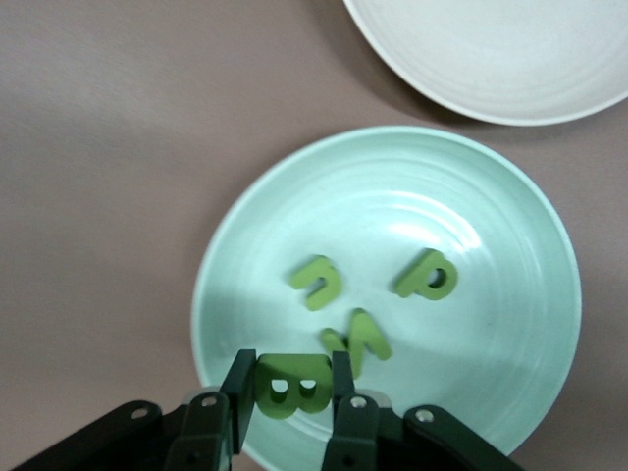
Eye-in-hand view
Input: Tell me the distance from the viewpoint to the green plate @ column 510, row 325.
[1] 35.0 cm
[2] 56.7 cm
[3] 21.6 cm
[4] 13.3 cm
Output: [3] 21.6 cm
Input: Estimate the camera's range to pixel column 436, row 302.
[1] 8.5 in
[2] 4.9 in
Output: [1] 8.5 in
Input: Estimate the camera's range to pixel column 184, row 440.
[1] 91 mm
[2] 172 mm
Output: [1] 91 mm
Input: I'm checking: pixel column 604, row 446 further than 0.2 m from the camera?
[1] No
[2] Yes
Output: [2] Yes
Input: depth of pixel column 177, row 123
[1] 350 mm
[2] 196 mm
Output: [2] 196 mm
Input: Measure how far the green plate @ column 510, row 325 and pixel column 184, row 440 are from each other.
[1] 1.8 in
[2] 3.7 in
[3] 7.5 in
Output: [3] 7.5 in
